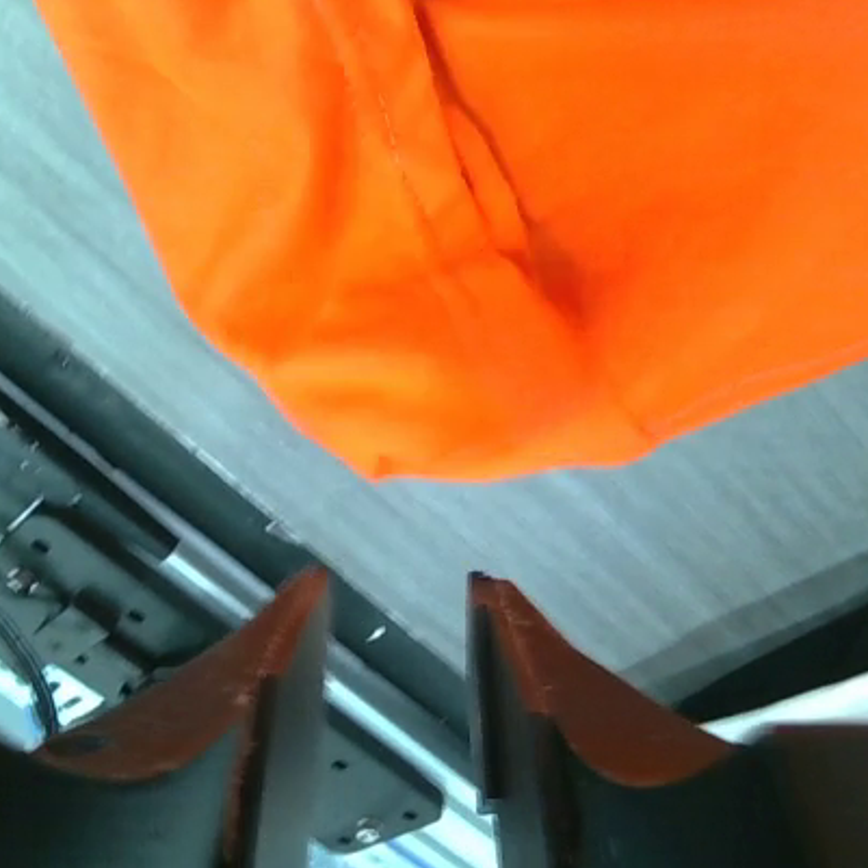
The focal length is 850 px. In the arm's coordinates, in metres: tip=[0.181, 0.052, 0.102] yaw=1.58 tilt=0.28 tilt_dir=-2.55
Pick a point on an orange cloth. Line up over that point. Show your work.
Orange cloth: at (507, 221)
Spot straight below the gripper: (454, 379)
Error right in the image ≈ 0.009 m
Error up in the image ≈ 0.038 m
Image right, in the arm's axes = (cos(yaw), sin(yaw)) = (cos(1.58), sin(1.58)) = (-0.009, 1.000)
Image up, in the arm's axes = (-sin(yaw), cos(yaw)) = (-1.000, -0.009)
Move = error right * image right + error up * image up = 0.009 * (-0.009, 1.000) + 0.038 * (-1.000, -0.009) = (-0.038, 0.009) m
Goal = tip + move = (0.181, 0.052) + (-0.038, 0.009) = (0.143, 0.061) m
Length of the move = sqrt((-0.038)^2 + 0.009^2) = 0.039 m
Lined up already (within 0.02 m)? 0.039 >= 0.02, so no
